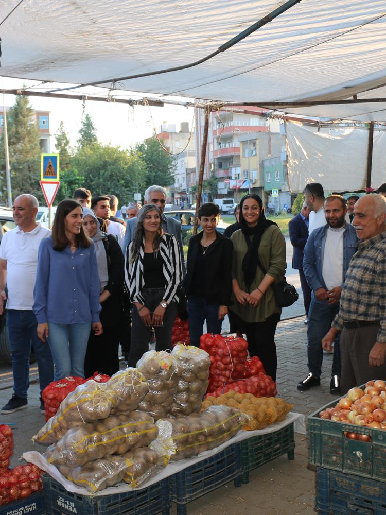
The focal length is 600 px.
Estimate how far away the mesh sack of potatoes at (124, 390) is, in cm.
360.5
